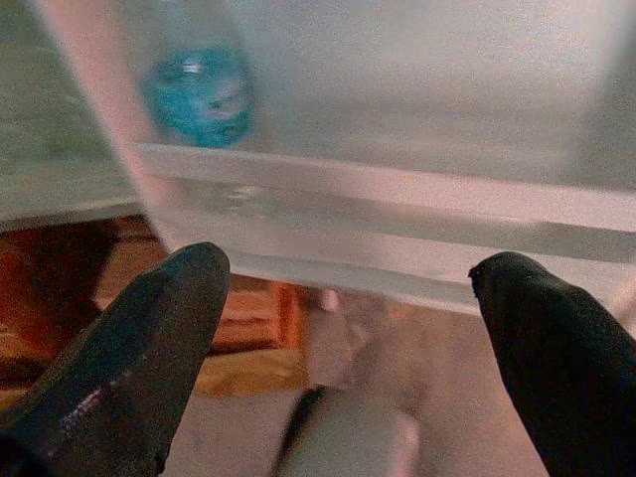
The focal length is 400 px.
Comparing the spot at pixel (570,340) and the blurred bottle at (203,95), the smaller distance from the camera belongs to the spot at pixel (570,340).
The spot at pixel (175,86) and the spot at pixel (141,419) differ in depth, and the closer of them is the spot at pixel (141,419).
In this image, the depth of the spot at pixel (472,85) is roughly 24.4cm.
